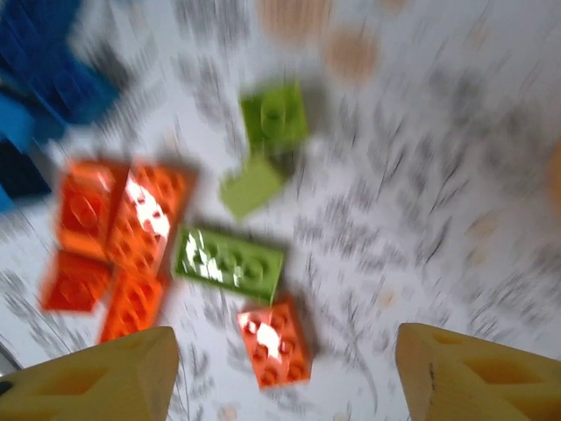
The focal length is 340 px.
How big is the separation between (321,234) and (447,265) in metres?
0.074

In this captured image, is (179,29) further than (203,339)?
No

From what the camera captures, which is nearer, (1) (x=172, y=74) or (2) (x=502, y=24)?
(2) (x=502, y=24)

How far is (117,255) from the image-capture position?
0.203 meters

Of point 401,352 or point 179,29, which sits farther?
point 179,29

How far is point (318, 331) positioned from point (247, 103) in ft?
0.465

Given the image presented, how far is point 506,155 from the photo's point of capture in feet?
0.597

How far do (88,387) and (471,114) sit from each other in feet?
0.657

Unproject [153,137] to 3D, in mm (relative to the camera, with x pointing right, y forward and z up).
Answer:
(-80, 210, 45)

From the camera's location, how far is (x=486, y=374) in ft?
0.236

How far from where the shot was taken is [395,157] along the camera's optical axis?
191 mm

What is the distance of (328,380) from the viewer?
8.55 inches

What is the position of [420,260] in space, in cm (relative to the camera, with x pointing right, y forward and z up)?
(7.9, 19.7, -2.9)

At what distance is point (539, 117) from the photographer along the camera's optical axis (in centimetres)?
17.7

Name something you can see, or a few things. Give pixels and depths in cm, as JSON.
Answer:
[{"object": "orange brick", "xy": [273, 345], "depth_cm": 20.2}, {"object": "green brick", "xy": [230, 261], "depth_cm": 20.5}]

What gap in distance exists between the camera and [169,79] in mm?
203

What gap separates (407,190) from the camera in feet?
0.632

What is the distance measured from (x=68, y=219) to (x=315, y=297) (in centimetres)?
15.6
